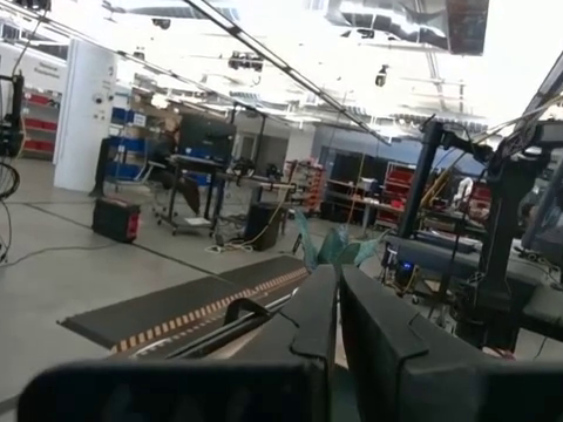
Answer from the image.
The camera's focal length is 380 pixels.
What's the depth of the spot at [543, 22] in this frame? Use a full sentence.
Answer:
Seen from the camera, the spot at [543, 22] lies at a depth of 288.2 centimeters.
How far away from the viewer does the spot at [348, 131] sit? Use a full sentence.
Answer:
Relative to the camera, the spot at [348, 131] sits at a depth of 483.7 centimeters.
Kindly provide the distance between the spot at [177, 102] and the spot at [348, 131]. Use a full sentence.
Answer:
The vector from the spot at [177, 102] to the spot at [348, 131] has a length of 229.3 centimeters.
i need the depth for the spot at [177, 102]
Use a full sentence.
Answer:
From the viewpoint of this photo, the spot at [177, 102] is 512.4 centimeters away.
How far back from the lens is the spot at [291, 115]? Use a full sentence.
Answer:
Looking through the camera, the spot at [291, 115] is about 494.0 centimeters away.
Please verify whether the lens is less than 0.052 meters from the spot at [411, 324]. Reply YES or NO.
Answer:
NO.
